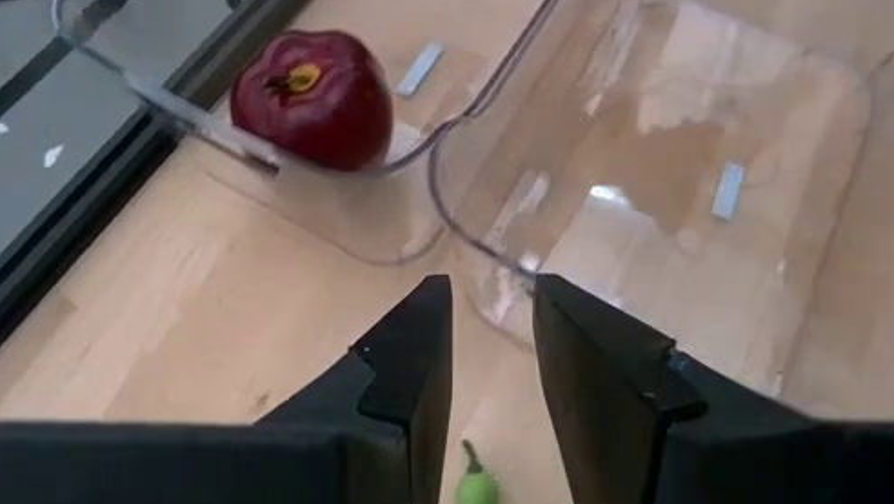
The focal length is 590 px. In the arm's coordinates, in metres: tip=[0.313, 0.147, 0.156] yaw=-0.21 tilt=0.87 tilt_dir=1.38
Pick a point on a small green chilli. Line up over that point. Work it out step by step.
Small green chilli: at (475, 497)
Going straight down, the gripper lands at: (473, 446)
Error right in the picture ~ -0.001 m
Error up in the picture ~ -0.021 m
Picture right, in the arm's axes = (cos(yaw), sin(yaw)) = (cos(-0.21), sin(-0.21)) = (0.978, -0.208)
Picture up, in the arm's axes = (-sin(yaw), cos(yaw)) = (0.208, 0.978)
Move = error right * picture right + error up * picture up = -0.001 * (0.978, -0.208) + (-0.021) * (0.208, 0.978) = (-0.005, -0.020) m
Goal = tip + move = (0.313, 0.147) + (-0.005, -0.020) = (0.308, 0.127) m
Distance to move = sqrt((-0.005)**2 + (-0.020)**2) = 0.021 m
Lined up before the move (within 0.02 m)? 0.021 >= 0.02, so no
